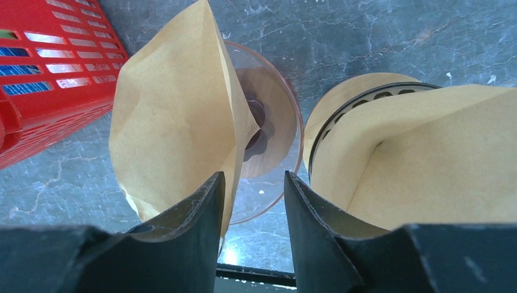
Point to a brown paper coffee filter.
(177, 116)
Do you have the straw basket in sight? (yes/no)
no
